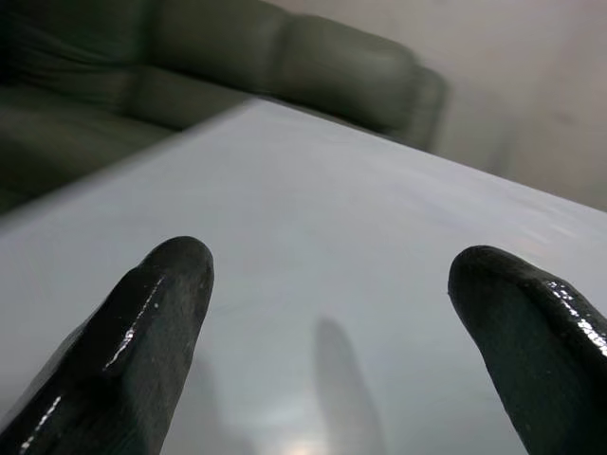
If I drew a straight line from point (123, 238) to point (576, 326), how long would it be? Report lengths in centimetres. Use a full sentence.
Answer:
Point (123, 238) and point (576, 326) are 19.5 cm apart.
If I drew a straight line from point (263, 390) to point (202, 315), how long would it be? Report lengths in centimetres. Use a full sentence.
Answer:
Point (263, 390) and point (202, 315) are 6.2 cm apart.
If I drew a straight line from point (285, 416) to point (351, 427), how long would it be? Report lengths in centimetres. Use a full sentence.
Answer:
Point (285, 416) and point (351, 427) are 2.5 cm apart.
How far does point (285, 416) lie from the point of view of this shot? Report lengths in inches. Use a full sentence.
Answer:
In camera coordinates, point (285, 416) has a depth of 5.3 in.
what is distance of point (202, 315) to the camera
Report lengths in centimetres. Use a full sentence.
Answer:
Point (202, 315) appears at a camera distance of 9.4 cm.
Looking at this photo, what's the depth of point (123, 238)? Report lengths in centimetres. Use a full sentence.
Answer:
The depth of point (123, 238) is 19.9 cm.
